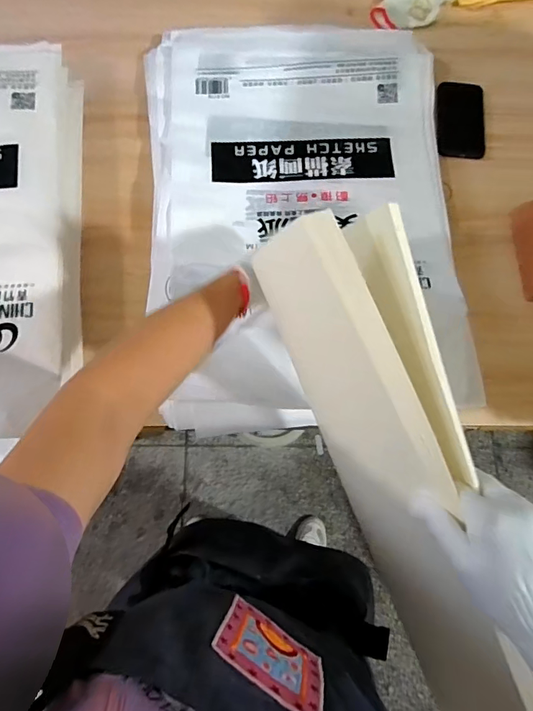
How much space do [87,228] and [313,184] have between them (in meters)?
0.346

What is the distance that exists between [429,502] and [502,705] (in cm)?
21.0

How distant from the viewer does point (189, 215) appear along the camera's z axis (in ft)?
2.107

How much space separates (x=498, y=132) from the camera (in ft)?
2.420

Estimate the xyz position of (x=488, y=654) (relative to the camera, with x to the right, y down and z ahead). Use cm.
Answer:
(19.1, 25.7, 37.4)

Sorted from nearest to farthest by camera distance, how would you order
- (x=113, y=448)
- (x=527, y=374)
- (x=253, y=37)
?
(x=113, y=448)
(x=527, y=374)
(x=253, y=37)

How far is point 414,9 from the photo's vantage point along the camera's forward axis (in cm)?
79.8

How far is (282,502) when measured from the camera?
1322 mm

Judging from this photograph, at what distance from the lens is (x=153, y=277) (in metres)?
0.608

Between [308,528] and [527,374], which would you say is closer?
[527,374]

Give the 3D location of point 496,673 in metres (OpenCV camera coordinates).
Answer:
(0.199, 0.275, 0.377)

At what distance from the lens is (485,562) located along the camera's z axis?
0.315m

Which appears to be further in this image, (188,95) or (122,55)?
(122,55)

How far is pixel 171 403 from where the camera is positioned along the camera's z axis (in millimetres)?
584

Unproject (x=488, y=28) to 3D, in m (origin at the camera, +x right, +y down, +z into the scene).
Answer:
(0.420, -0.618, 0.824)

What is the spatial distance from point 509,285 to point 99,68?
784mm

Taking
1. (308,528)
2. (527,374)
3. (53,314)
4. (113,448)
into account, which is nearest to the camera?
(113,448)

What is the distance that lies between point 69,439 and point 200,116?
565 millimetres

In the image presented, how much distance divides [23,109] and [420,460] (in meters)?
0.711

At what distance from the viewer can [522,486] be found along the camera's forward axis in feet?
4.542

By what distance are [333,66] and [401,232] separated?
0.550m

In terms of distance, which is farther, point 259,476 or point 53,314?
point 259,476

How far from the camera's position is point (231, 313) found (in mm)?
464
